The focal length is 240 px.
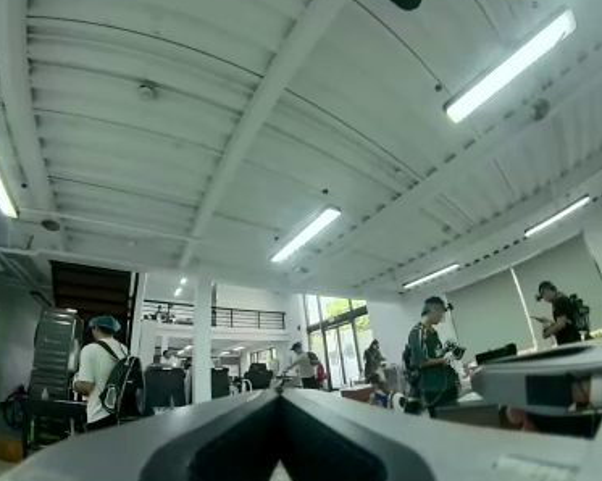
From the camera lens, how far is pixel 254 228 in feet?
9.763

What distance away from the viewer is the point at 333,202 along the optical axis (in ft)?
8.980

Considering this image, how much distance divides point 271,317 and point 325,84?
4879 mm

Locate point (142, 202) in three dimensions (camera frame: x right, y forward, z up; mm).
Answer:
(-1635, 2250, 430)

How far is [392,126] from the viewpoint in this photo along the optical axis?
194.9cm

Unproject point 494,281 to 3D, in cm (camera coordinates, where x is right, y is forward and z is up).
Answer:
(431.6, 470.5, -80.7)

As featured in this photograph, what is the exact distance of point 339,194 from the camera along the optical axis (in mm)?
2640

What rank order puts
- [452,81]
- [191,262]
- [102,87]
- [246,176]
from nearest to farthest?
1. [102,87]
2. [452,81]
3. [246,176]
4. [191,262]

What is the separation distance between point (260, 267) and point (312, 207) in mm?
1642

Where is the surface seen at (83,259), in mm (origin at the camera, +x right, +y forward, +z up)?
(-2870, 2516, -181)

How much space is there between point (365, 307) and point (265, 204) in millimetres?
4131

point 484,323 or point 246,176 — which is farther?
point 484,323

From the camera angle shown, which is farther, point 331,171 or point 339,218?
point 339,218

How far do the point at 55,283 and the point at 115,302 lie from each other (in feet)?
3.328

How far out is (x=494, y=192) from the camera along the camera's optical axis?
2866 mm

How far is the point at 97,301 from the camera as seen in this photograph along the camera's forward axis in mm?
3103

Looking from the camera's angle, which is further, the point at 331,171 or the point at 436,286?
the point at 436,286

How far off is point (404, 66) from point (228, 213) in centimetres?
212.6

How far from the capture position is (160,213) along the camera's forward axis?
2.465 m

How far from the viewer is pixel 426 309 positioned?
2214mm

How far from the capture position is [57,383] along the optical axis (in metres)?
1.744

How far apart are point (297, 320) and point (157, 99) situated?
492.8 cm

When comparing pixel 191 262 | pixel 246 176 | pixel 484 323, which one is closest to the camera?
pixel 246 176
